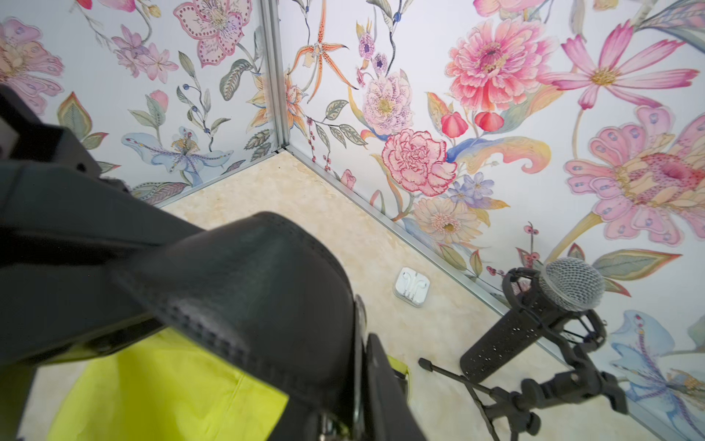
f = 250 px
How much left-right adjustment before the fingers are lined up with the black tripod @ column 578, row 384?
right 20.4 cm
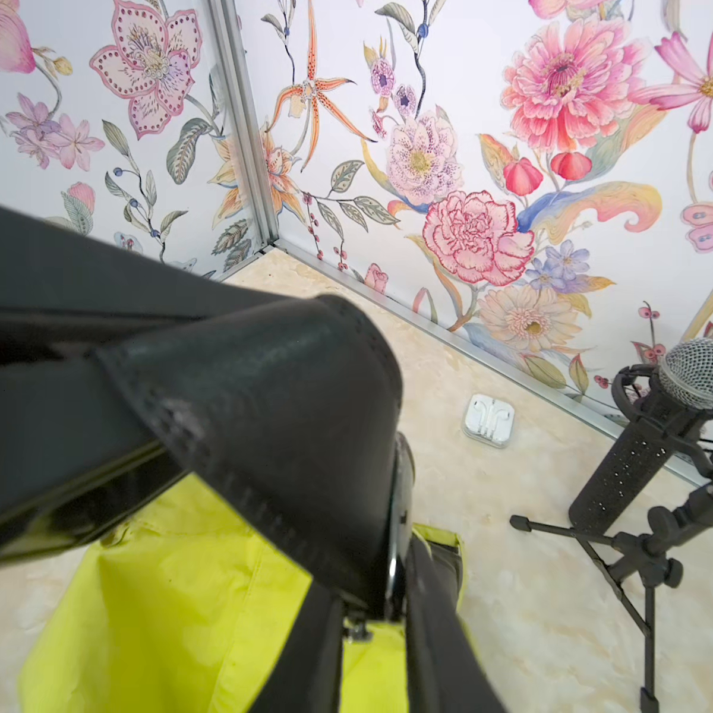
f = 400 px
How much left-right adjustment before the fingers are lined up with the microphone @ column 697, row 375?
right 23.9 cm
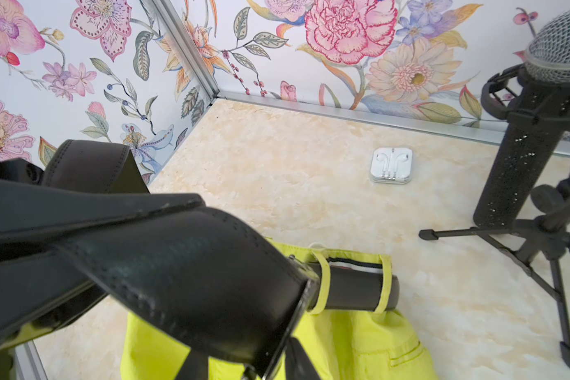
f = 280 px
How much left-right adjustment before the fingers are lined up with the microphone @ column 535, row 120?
right 23.3 cm
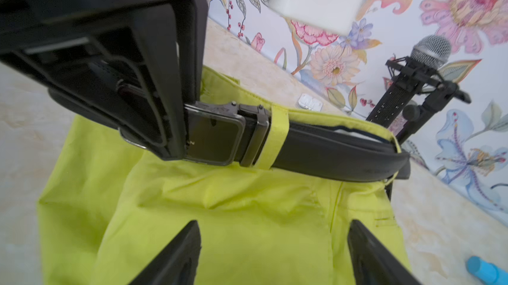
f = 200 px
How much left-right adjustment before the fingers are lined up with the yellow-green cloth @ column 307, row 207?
right 3.2 cm
